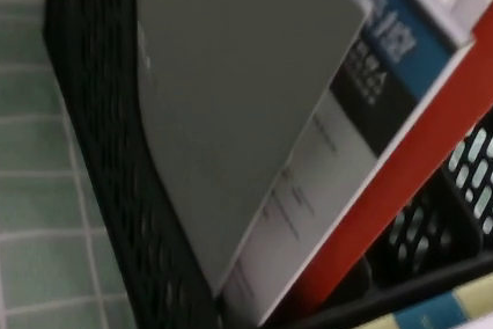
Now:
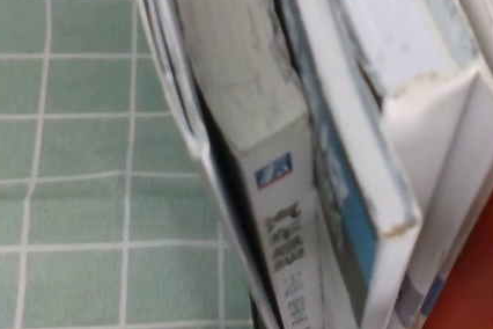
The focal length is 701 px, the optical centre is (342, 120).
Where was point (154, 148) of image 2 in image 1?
[8, 150]
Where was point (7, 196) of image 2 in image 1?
out of view
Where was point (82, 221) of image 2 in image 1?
out of view
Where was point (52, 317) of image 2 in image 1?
out of view
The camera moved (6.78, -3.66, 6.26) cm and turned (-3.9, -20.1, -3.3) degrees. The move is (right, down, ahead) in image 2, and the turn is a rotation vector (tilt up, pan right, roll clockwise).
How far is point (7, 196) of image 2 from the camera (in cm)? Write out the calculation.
In image 1: out of view, so can't triangulate
Depth by eye ≈ 37.9 cm
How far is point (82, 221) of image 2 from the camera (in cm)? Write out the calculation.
In image 1: out of view, so can't triangulate
Depth by eye ≈ 37.8 cm
